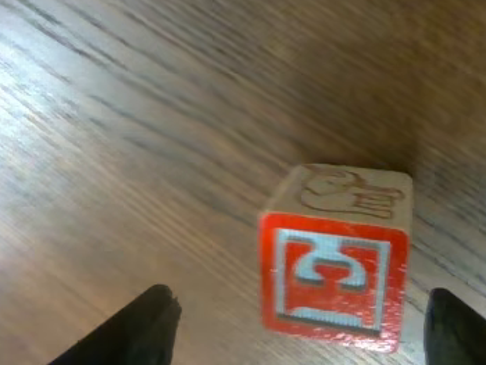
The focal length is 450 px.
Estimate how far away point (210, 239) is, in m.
0.134
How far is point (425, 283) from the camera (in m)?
0.121
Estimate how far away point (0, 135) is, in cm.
14.2
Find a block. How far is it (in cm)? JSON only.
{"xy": [336, 215], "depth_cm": 9.1}
